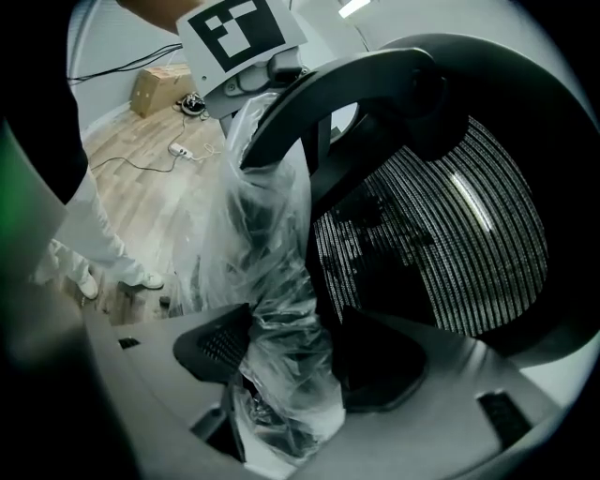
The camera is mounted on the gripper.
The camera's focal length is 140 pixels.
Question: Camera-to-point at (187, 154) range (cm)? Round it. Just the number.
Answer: 105

